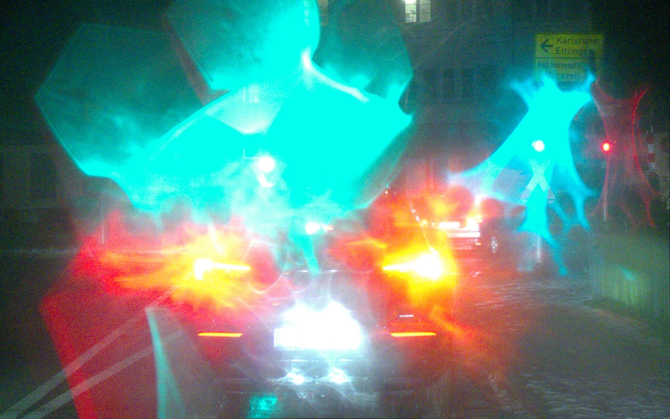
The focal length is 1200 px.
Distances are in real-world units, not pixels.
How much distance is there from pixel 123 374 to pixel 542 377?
11.8 ft

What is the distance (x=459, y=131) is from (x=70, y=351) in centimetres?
3663

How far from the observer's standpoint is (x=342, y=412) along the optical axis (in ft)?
23.6

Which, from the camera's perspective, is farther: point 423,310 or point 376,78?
point 376,78

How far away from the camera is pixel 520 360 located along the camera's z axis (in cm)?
1067

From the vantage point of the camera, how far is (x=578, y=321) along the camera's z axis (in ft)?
44.8

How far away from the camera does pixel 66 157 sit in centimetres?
4934

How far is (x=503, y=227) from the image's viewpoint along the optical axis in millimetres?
25500

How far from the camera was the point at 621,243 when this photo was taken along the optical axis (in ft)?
46.6

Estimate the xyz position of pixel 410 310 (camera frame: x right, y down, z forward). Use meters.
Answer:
(0.47, 0.63, 7.27)

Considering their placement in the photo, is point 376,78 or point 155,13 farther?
point 155,13

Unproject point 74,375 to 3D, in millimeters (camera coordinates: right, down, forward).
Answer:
(-2253, 1470, 10421)

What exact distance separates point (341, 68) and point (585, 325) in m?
36.2

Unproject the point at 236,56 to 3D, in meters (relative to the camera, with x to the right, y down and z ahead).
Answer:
(-3.99, -6.11, 49.29)

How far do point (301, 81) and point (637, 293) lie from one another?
36193mm

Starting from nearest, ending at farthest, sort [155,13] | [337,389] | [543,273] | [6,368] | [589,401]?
[337,389] → [589,401] → [6,368] → [543,273] → [155,13]

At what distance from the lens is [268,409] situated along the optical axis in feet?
23.8

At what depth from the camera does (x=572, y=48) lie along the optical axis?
25238 mm

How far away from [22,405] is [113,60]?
63779 millimetres

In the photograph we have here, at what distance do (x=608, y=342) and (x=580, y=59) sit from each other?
47.1ft

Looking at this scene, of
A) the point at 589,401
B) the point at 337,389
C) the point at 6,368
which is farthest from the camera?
the point at 6,368

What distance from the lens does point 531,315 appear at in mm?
14338

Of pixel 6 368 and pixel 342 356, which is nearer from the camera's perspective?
pixel 342 356
